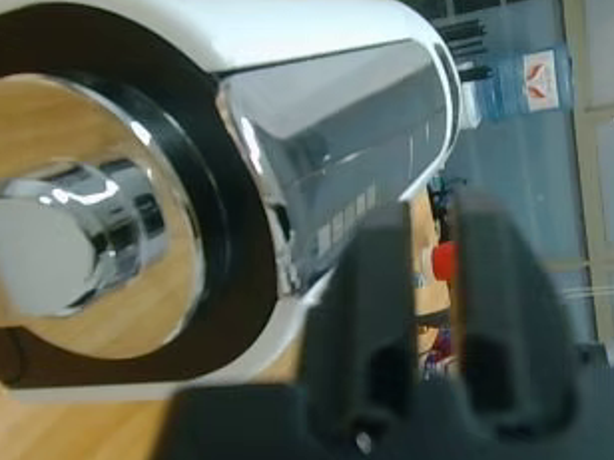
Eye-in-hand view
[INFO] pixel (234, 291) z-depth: 13.8 centimeters
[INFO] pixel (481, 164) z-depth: 236.4 centimeters
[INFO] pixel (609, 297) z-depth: 231.5 centimeters
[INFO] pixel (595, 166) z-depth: 218.9 centimeters
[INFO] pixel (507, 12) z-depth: 216.4 centimeters
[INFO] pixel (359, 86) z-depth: 17.0 centimeters
